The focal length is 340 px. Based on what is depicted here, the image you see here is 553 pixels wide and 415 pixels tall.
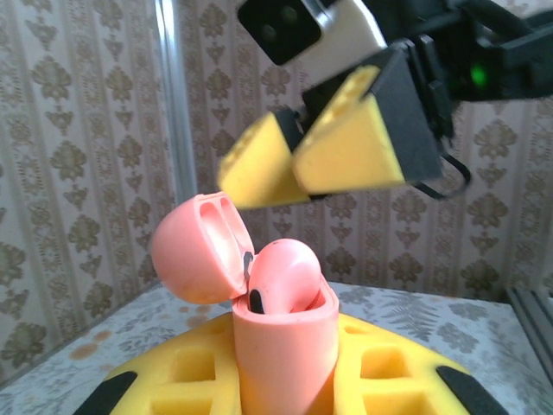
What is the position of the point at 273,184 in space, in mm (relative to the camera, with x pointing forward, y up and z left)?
(189, 13, 3)

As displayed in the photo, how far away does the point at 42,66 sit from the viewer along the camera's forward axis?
54.0cm

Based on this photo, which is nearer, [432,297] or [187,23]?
[432,297]

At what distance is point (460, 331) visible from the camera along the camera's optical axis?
1.777ft

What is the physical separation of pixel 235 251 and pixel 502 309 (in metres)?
0.676

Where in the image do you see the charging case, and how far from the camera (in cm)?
(285, 346), 5.7 cm

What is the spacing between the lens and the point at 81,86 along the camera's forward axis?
604 millimetres

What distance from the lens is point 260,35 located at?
0.190 metres

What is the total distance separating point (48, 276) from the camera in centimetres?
56.3

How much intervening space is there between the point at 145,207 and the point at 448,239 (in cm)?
65.6

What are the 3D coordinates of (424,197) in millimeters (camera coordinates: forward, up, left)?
(670, 21, -290)

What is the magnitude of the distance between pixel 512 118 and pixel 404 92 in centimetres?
58.3

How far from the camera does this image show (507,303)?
0.635 metres

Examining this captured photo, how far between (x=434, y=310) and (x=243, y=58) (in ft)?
2.099

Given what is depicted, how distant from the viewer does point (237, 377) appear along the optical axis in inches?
2.39

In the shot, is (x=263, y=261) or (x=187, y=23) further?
(x=187, y=23)

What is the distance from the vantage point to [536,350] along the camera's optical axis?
490mm

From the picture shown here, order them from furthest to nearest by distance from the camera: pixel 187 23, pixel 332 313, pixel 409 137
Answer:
pixel 187 23 → pixel 409 137 → pixel 332 313
